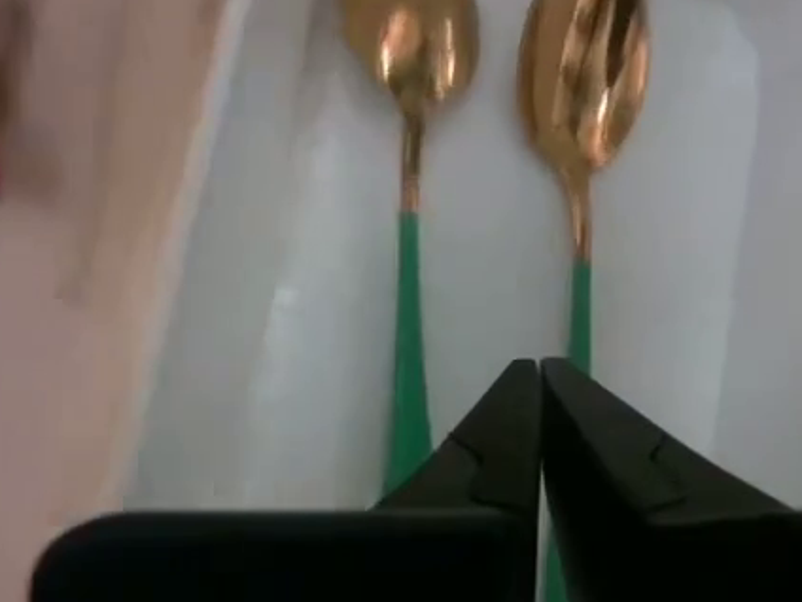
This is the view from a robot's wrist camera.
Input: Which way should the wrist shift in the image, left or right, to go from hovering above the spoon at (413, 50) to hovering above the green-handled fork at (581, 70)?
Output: right
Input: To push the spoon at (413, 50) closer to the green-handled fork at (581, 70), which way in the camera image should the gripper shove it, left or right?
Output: right
